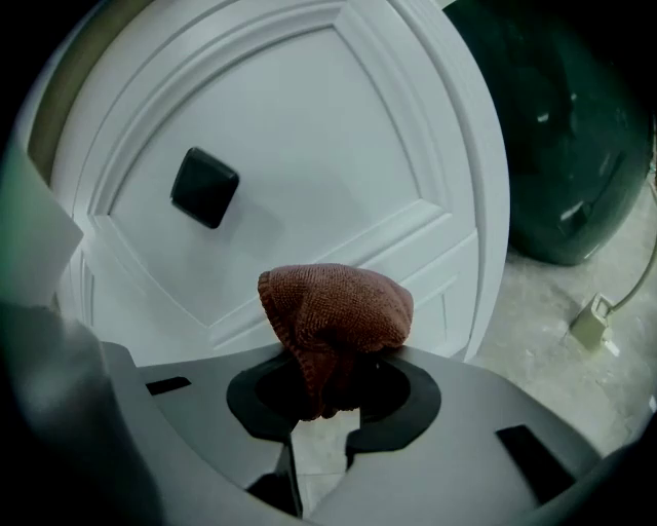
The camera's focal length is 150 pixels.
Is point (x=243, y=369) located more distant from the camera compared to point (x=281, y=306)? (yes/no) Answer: no
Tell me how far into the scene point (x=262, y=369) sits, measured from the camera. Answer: 2.3 inches, roughly.
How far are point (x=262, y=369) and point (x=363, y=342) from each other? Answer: Around 2.0 inches, point to point.
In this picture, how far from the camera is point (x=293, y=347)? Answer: Looks like 3.0 inches.
